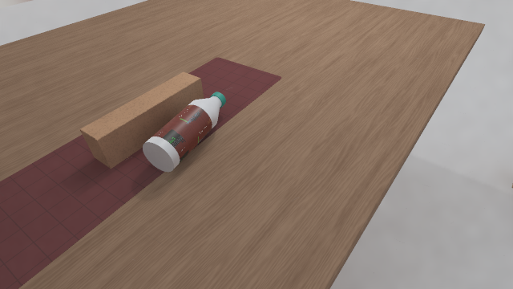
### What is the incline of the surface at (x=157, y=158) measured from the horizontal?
90°

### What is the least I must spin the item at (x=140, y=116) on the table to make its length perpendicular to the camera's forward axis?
54°

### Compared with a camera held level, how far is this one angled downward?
41°

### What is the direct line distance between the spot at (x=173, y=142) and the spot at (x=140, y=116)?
92 mm

